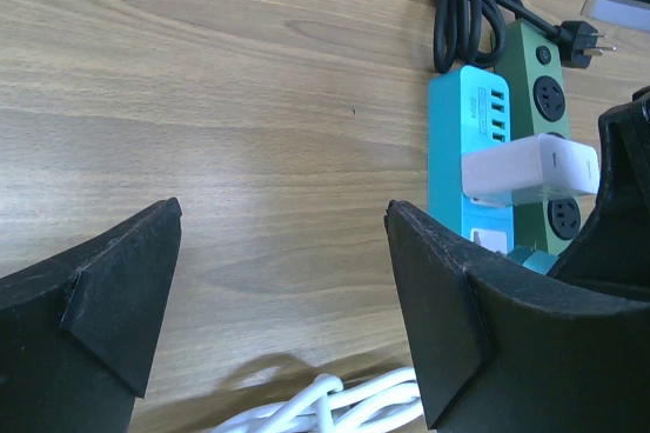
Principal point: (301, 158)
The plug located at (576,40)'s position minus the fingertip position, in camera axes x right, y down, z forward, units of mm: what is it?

222, -109, 209

